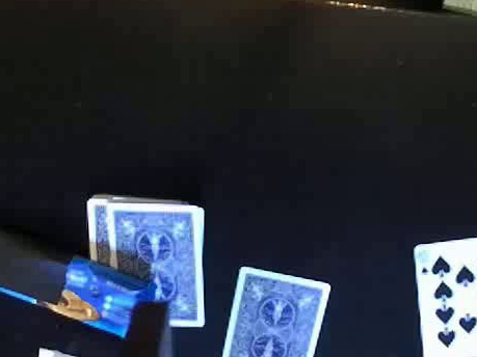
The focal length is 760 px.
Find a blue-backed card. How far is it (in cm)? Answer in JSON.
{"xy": [279, 304], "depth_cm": 53.7}
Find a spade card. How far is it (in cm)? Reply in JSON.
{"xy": [464, 268], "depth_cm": 51.6}
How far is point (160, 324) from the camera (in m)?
0.143
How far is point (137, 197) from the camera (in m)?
0.520
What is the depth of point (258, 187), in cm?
51.1
